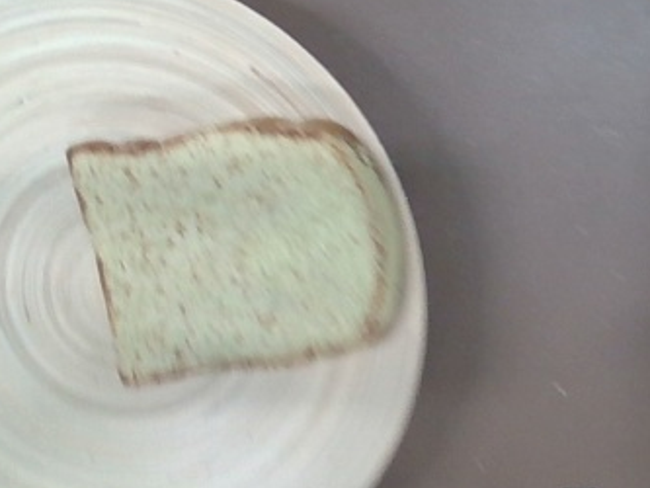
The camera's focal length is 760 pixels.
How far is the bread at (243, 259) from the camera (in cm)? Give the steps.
Actual size ≈ 10.8 cm
Endpoints: (225, 127), (258, 367)
Size in the image = √((258 - 225)² + (367 - 127)²) = 242 px
Distance = focal length × actual size / size in the image = 760 × 10.8 / 242 = 33.9 cm
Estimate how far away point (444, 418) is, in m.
0.380
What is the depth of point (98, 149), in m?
0.339
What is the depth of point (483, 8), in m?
0.346
